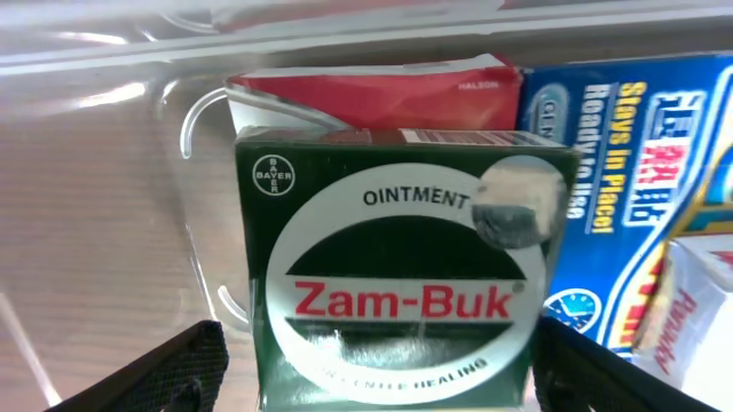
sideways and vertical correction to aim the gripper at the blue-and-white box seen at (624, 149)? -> In the wrist camera view, aligning the jaws with the blue-and-white box seen at (624, 149) takes a move of 7 cm right and 4 cm up.
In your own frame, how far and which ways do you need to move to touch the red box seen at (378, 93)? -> To land the fingertips on the red box seen at (378, 93), translate the gripper 0 cm right, 6 cm up and 2 cm forward.
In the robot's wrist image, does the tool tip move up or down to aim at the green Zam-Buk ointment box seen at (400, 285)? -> For the jaws to point directly at the green Zam-Buk ointment box seen at (400, 285), the camera frame direction is up.
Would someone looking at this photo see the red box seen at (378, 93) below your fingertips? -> No.
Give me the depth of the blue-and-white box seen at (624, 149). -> The blue-and-white box seen at (624, 149) appears at a camera distance of 10 cm.
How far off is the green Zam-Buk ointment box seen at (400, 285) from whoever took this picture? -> The estimated depth of the green Zam-Buk ointment box seen at (400, 285) from the camera is 8 cm.
